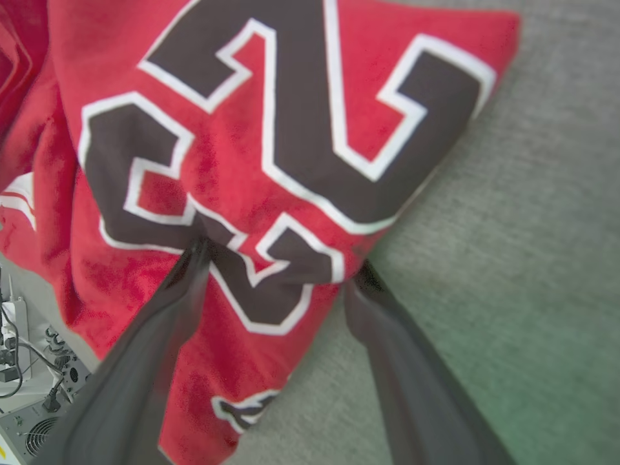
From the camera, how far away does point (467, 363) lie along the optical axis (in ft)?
0.274

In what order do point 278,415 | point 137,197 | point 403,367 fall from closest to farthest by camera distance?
point 403,367 → point 137,197 → point 278,415

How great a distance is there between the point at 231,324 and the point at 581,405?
0.092m

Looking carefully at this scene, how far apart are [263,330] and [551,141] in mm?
86

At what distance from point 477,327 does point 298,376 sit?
0.056m

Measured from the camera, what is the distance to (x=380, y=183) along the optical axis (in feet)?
0.238

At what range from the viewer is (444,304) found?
0.275 feet

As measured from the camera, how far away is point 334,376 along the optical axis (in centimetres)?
9.9

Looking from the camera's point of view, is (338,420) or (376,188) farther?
(338,420)

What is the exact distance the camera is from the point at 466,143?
0.257ft

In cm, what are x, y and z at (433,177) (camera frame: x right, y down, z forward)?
(3.0, -1.4, 8.2)

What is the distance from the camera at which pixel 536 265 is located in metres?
0.076

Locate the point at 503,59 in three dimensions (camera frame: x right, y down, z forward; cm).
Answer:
(4.0, -3.6, 6.8)

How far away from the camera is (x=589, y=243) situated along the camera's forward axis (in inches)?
2.84

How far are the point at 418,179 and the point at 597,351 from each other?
0.053 m

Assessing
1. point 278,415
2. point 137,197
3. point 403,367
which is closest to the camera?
point 403,367

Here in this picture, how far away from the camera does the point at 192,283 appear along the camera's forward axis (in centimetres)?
8.3

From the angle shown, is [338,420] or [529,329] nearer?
[529,329]

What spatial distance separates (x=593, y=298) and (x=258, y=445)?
0.112m

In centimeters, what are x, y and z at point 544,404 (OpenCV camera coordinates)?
(5.4, 4.0, 7.8)

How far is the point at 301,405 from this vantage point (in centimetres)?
10.5

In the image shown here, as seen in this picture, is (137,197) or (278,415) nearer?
(137,197)

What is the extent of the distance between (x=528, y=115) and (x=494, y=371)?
60 millimetres
